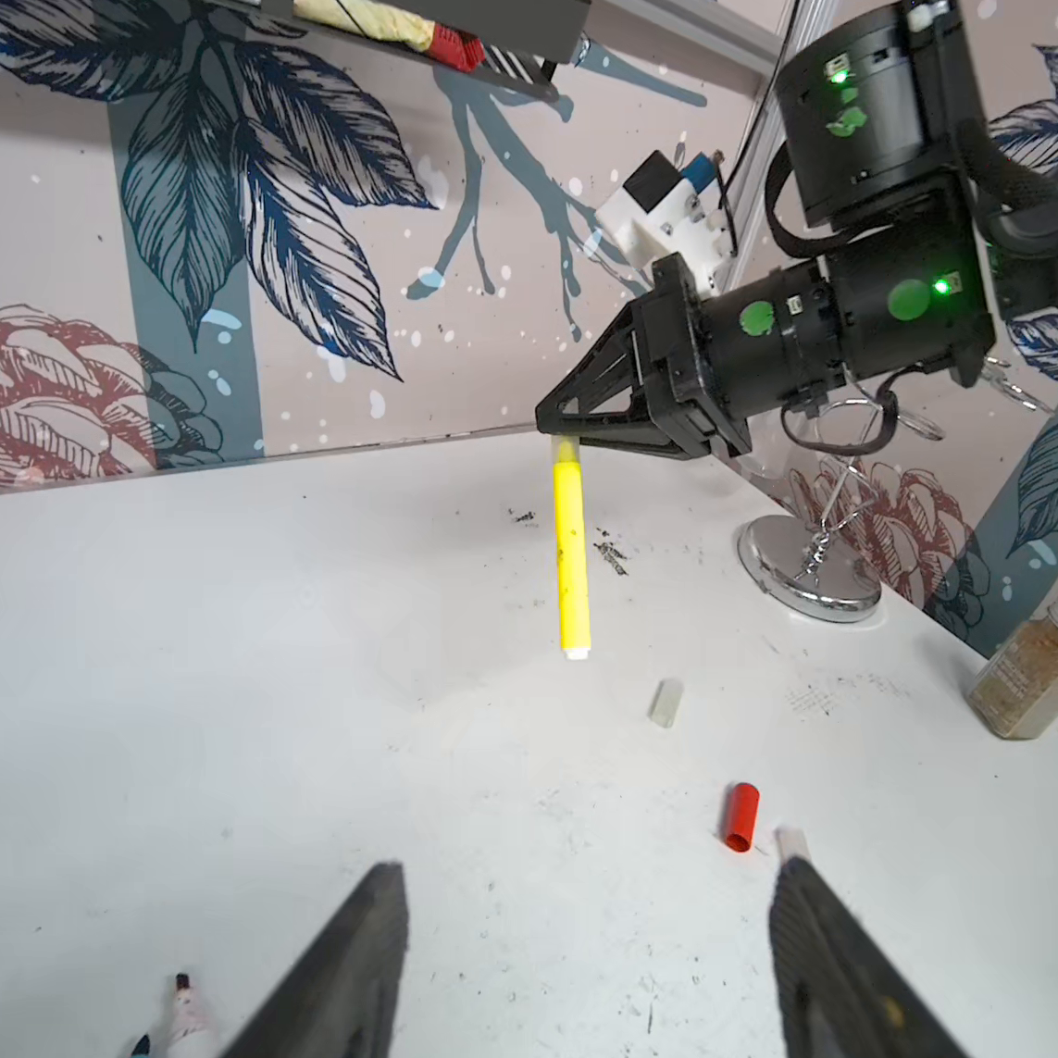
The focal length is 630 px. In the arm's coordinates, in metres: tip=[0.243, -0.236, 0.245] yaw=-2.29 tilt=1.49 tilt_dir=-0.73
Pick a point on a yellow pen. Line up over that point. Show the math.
Yellow pen: pixel (572, 553)
Going straight down, the gripper lands: below the picture
Error right in the picture ≈ 0.016 m
Error up in the picture ≈ 0.224 m
Picture right, in the arm's axes = (cos(yaw), sin(yaw)) = (cos(-2.29), sin(-2.29)) = (-0.659, -0.752)
Picture up, in the arm's axes = (-sin(yaw), cos(yaw)) = (0.752, -0.659)
Move = error right × picture right + error up × picture up = 0.016 × (-0.659, -0.752) + 0.224 × (0.752, -0.659) = (0.158, -0.160) m
New position = tip + move = (0.243, -0.236) + (0.158, -0.160) = (0.401, -0.396) m
Length of the move = √(0.158² + (-0.160)²) = 0.225 m
Already lined up (within 0.02 m)? 0.225 ≥ 0.02, so no
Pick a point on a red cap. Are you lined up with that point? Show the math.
Red cap: pixel (740, 816)
Going straight down, the gripper lands: below the picture
Error right in the picture ≈ 0.155 m
Error up in the picture ≈ 0.187 m
Picture right, in the arm's axes = (cos(yaw), sin(yaw)) = (cos(-2.29), sin(-2.29)) = (-0.659, -0.752)
Picture up, in the arm's axes = (-sin(yaw), cos(yaw)) = (0.752, -0.659)
Move = error right × picture right + error up × picture up = 0.155 × (-0.659, -0.752) + 0.187 × (0.752, -0.659) = (0.038, -0.240) m
New position = tip + move = (0.243, -0.236) + (0.038, -0.240) = (0.281, -0.476) m
Length of the move = √(0.038² + (-0.240)²) = 0.243 m
Lined up (within 0.02 m)? 0.243 ≥ 0.02, so no
